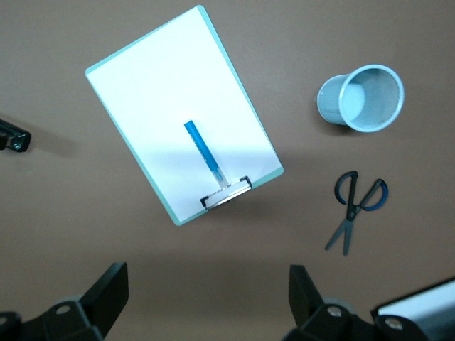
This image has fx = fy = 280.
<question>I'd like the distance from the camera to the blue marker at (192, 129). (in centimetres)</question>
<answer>45.9</answer>
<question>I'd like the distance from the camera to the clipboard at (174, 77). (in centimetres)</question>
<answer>45.4</answer>
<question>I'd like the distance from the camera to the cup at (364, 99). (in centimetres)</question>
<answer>45.8</answer>
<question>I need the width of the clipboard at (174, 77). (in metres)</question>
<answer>0.222</answer>
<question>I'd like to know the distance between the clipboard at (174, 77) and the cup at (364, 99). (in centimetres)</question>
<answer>31.9</answer>
